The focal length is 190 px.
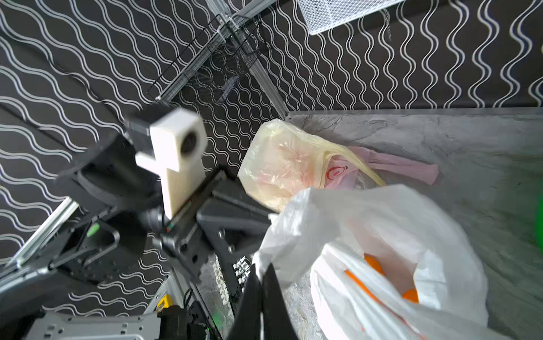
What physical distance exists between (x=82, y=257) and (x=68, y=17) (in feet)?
1.790

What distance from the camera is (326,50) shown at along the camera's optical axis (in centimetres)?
57.1

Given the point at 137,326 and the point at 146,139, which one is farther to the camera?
the point at 137,326

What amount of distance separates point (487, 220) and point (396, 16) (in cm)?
41.2

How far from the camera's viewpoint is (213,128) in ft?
2.384

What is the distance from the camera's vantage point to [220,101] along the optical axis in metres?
0.720

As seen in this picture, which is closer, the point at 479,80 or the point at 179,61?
the point at 479,80

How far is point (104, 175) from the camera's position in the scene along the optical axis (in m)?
0.180

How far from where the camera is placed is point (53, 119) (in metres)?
0.453

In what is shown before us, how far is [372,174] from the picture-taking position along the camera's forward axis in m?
0.459

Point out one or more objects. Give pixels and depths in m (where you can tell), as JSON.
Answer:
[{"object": "bagged oranges", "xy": [373, 265]}, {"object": "yellowish bag", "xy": [279, 159], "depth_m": 0.590}]

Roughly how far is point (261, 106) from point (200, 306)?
716mm

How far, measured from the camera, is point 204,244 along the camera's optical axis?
0.575ft

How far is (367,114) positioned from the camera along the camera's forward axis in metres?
0.608

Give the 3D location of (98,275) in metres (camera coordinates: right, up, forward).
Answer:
(-0.188, -0.116, 0.217)

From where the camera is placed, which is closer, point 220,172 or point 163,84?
point 220,172

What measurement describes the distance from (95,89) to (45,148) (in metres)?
0.172

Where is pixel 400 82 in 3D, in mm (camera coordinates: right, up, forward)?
(372, 213, 516)
